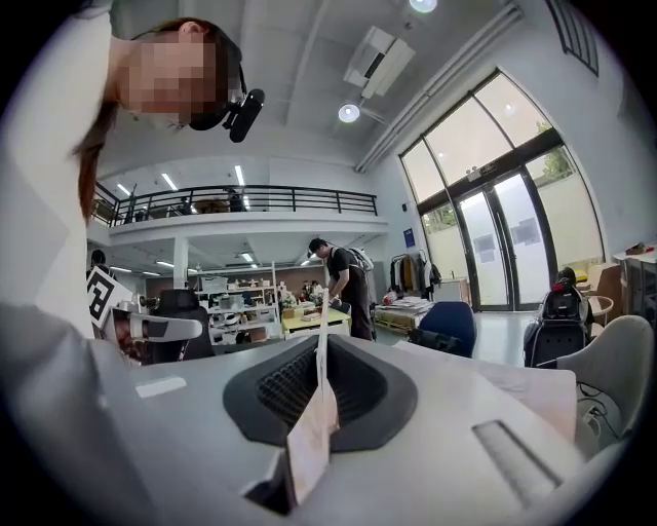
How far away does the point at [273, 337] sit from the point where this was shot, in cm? 365.2 cm.
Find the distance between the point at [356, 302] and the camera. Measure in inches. 73.2 in.
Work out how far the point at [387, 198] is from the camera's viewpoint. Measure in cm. 433.7 cm.
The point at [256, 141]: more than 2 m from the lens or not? Yep.
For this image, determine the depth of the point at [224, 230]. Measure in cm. 297.9 cm.
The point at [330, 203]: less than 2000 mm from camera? Nope.
